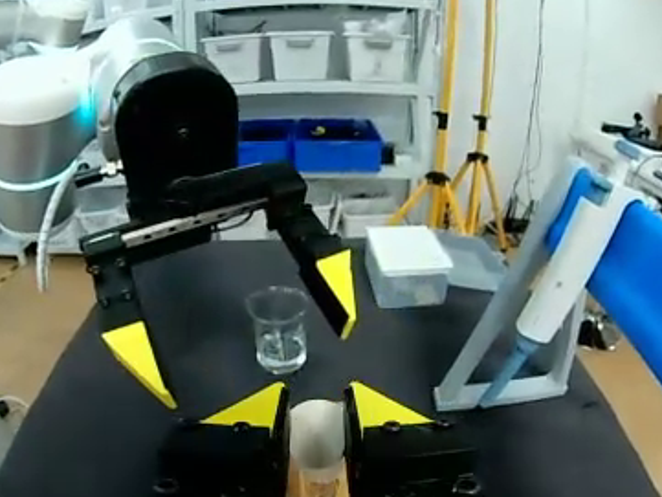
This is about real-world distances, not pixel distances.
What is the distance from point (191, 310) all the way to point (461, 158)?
2.179 metres

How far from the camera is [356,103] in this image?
2.180 meters

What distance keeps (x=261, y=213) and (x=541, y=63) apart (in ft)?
6.636

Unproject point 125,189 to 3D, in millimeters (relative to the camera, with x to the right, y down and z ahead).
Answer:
(-1234, -355, 2082)

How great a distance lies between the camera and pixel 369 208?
2.163 metres

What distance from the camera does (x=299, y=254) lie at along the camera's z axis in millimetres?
204

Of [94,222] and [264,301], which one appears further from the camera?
[94,222]

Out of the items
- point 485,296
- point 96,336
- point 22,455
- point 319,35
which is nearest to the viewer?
point 22,455

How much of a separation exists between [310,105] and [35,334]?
1.980 m

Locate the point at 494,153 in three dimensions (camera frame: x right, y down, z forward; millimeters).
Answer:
(1071, -622, 2327)

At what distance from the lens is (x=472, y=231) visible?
2108 millimetres

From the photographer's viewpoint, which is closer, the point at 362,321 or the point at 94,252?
the point at 94,252

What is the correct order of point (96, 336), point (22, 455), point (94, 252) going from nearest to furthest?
point (94, 252) → point (22, 455) → point (96, 336)

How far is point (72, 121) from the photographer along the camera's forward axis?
266 mm

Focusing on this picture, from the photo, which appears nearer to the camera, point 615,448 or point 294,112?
point 615,448

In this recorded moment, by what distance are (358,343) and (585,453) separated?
0.309 metres

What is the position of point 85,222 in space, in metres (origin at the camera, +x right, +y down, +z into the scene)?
(-1.392, -0.146, 1.878)

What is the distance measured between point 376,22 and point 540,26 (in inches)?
52.64

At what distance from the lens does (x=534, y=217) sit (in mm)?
285

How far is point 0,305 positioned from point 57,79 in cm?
224.4

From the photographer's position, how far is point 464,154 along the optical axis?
2.317 meters

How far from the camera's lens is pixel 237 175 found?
0.217 m

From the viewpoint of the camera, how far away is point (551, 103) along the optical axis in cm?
217.5
